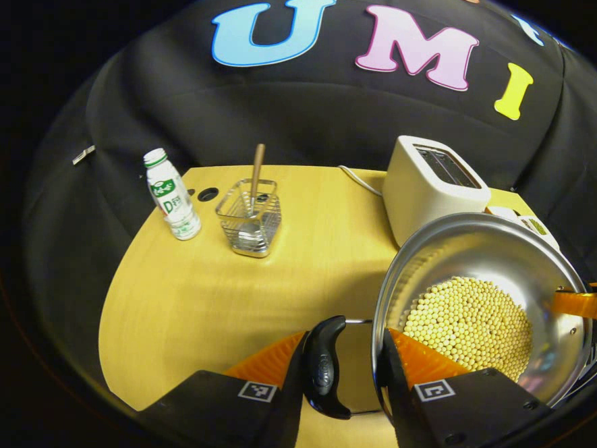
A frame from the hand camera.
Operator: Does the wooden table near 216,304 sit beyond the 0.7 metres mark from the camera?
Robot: no
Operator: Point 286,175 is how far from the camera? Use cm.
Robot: about 56.3 centimetres
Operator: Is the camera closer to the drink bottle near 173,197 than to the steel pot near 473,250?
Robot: no
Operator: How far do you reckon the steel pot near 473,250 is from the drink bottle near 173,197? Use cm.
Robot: about 44.7 centimetres
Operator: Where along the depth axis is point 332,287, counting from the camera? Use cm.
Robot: about 31.6 centimetres
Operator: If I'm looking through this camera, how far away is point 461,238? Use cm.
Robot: about 17.2 centimetres
